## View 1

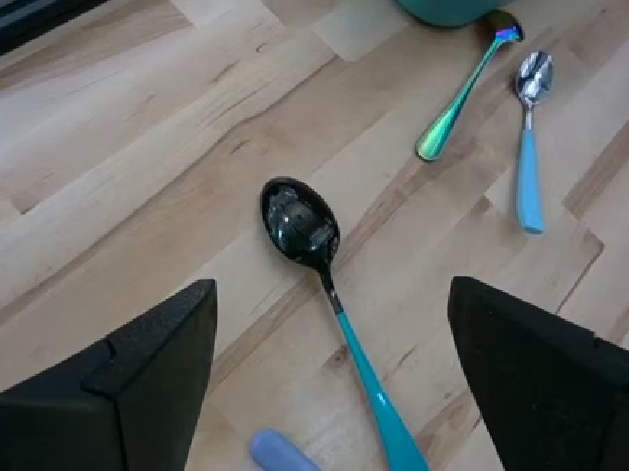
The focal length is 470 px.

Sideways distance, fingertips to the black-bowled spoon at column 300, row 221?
0.6 cm to the left.
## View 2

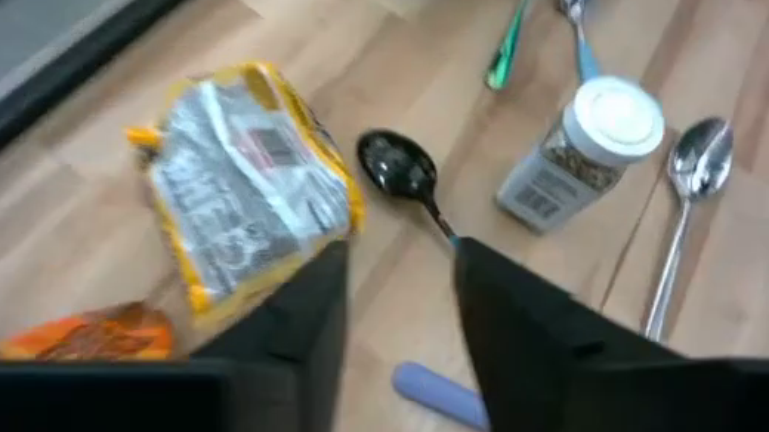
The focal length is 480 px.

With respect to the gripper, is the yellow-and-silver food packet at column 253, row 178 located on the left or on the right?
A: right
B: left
B
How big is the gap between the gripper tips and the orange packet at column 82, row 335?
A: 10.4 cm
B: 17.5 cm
B
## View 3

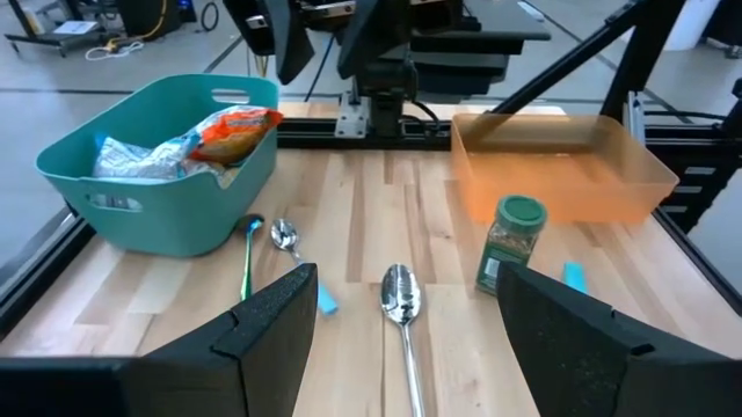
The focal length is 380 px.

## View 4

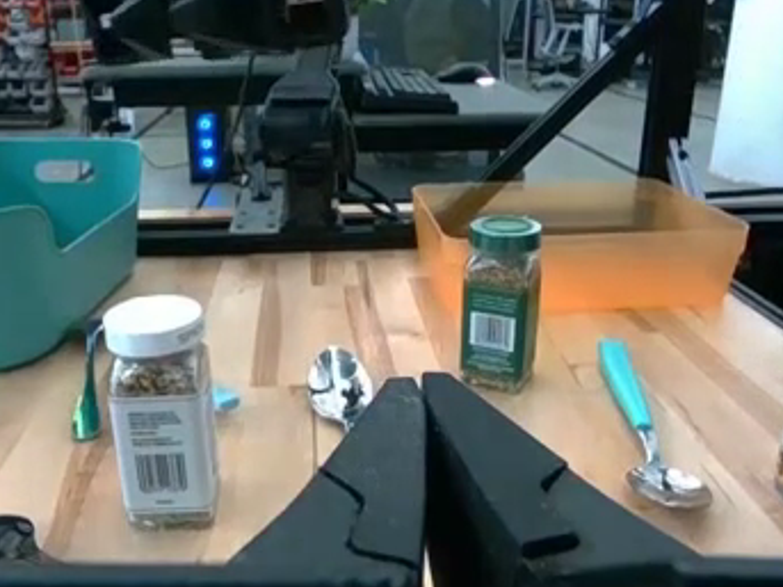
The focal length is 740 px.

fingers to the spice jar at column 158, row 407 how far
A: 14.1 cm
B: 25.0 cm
B
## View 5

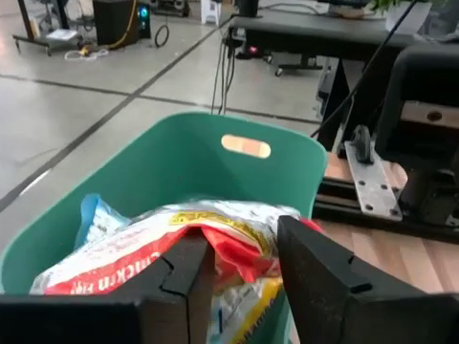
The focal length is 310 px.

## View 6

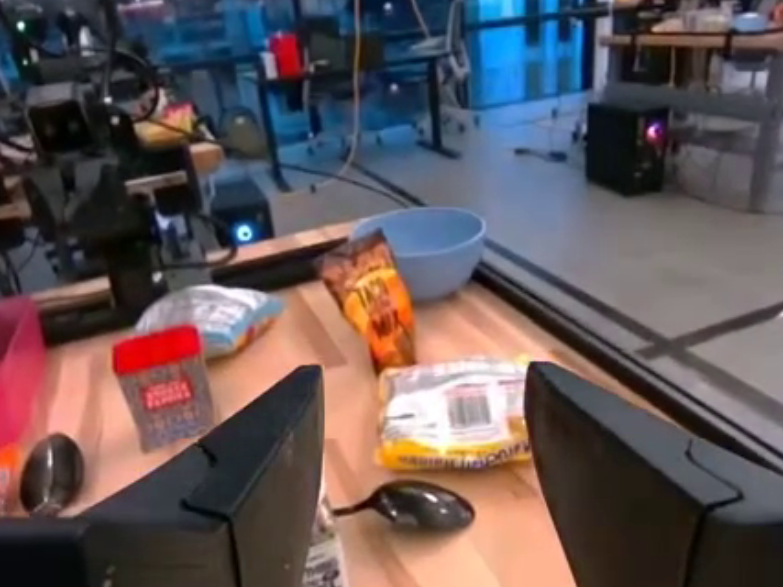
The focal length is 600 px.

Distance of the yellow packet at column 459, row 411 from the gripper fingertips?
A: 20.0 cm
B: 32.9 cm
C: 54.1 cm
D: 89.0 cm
B
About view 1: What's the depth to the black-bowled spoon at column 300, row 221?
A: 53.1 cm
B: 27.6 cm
B
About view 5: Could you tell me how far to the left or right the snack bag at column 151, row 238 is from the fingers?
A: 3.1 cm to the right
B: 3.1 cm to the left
B
